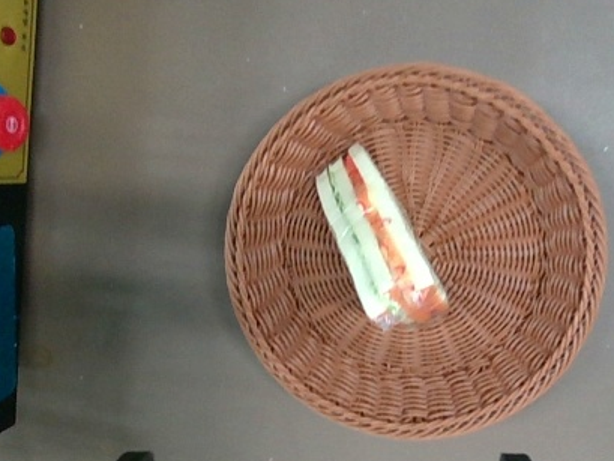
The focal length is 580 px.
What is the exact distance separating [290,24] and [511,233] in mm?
249

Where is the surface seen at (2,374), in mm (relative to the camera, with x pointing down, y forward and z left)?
(127, 531, 264)

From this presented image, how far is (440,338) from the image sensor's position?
49.1 centimetres

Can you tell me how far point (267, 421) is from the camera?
1.804ft

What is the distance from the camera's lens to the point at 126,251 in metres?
0.555

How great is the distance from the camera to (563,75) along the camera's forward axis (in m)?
0.452

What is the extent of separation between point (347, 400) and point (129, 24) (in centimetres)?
36.6

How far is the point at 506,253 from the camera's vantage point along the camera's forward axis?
0.464 metres

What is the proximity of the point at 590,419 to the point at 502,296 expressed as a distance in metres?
0.145

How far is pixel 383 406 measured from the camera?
1.572 feet

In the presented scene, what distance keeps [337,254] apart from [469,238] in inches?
4.39

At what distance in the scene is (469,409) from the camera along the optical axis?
454 millimetres

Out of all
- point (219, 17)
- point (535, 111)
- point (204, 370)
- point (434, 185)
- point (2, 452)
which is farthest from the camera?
point (2, 452)

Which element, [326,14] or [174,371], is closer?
[326,14]

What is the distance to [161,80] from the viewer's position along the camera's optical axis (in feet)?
1.721

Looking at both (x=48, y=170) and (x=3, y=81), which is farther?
(x=48, y=170)

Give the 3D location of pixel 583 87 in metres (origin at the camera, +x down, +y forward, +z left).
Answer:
(-0.114, 0.450, -0.220)

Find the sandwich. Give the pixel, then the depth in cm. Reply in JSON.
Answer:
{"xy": [379, 239], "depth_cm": 40.3}

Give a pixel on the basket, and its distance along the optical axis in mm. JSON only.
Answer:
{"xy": [521, 343], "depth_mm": 461}
